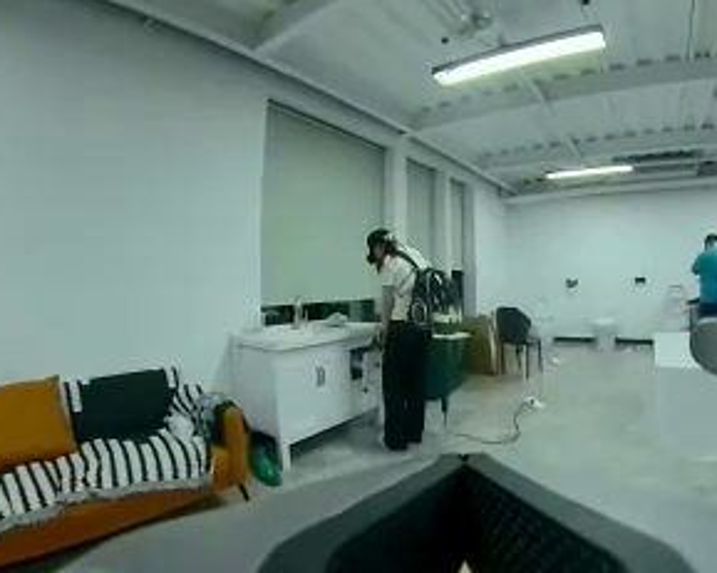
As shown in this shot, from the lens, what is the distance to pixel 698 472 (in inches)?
54.48

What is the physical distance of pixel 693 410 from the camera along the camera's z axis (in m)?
1.681

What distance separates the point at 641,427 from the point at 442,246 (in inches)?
113.83

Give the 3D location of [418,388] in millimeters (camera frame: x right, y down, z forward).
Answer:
(359, 646, 2316)

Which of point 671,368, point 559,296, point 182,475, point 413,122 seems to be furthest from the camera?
point 559,296

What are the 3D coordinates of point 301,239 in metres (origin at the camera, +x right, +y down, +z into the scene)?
(-0.455, -0.367, 2.999)

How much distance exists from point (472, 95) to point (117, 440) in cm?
354.6

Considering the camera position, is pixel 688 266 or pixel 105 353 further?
pixel 688 266

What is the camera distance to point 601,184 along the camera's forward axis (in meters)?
4.308

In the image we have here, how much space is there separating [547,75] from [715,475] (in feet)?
10.058

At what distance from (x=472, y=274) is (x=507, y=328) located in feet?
4.510

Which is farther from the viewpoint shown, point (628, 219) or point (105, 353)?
point (628, 219)

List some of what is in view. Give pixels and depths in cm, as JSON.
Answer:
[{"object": "person", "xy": [400, 341], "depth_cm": 226.8}, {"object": "white cabinet", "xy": [298, 378], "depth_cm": 223.9}]

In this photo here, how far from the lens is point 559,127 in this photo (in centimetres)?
333.5

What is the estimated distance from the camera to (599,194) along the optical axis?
174.72 inches

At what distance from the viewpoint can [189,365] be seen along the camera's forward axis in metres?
2.225

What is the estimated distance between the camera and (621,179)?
4.111 meters

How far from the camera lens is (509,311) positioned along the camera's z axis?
3.547 metres
